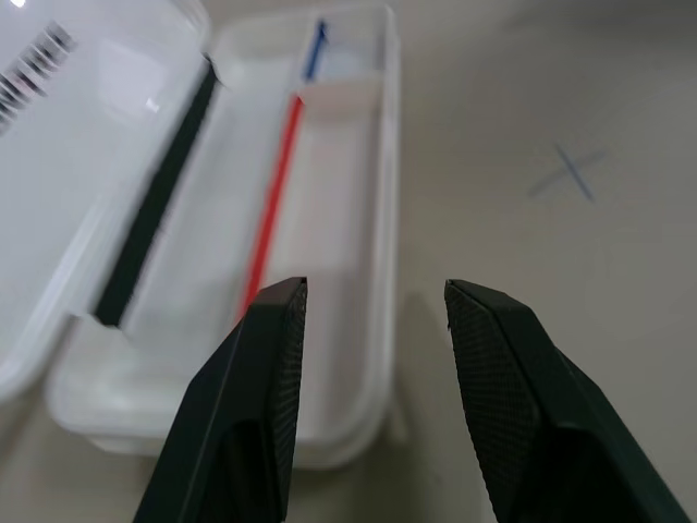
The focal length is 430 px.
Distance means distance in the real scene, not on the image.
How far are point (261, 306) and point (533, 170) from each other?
0.12 meters

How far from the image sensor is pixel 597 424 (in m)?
0.06

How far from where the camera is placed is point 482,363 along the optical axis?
7.8cm

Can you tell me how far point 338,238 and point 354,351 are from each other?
44 mm

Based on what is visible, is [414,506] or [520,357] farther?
[414,506]

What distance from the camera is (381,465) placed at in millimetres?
106

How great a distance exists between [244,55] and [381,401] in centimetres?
19.8

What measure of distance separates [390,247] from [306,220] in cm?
3.5

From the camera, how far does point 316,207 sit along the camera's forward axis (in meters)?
0.16

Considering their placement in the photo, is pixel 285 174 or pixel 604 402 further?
pixel 285 174

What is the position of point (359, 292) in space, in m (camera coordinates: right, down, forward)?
(0.004, 0.009, 0.135)

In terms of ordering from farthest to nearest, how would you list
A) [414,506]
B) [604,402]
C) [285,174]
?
[285,174]
[414,506]
[604,402]

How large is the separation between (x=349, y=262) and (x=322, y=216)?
2.4 cm

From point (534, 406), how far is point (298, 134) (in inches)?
5.95

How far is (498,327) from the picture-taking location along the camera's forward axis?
0.07m

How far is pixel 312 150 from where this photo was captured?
7.03 inches

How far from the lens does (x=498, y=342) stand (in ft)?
0.23

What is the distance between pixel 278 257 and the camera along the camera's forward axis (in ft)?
0.50

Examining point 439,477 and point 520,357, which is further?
point 439,477

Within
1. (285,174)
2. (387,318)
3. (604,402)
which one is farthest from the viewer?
(285,174)

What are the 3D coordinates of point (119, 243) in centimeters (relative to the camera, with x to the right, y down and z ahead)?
(-7.2, -0.6, 13.6)

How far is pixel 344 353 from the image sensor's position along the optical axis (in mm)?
123

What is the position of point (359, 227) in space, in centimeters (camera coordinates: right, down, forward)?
(0.5, -1.3, 15.1)
